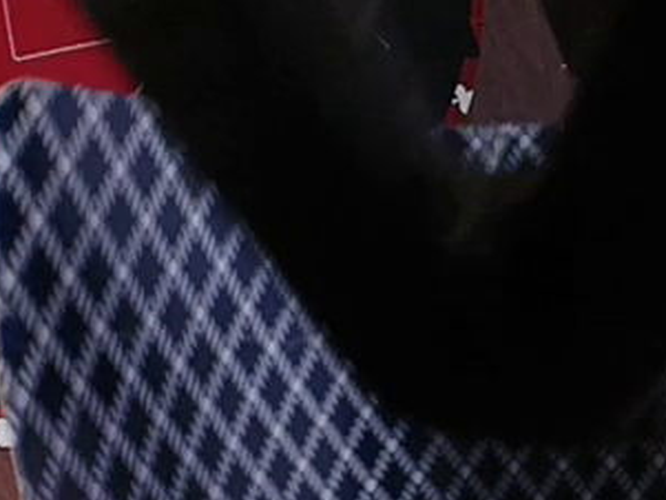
> Depth estimate for the spot at <434, 38>, please. Roughly is fine. Don't use digits.
Thirty-seven centimetres.
> the spot at <7, 450> further from lens than the spot at <470, 98>
(yes/no)
No.
> Camera-to-spot at <167, 173> range? Roughly is fine. Don't use digits.
Five centimetres.
> How far back from the lens is the spot at <352, 122>? Roughly is fine. Don't use digits.
Four centimetres.
> How far off is the spot at <401, 434> from whoever took this picture? Roughly is fine. Don't use digits.
Six centimetres.
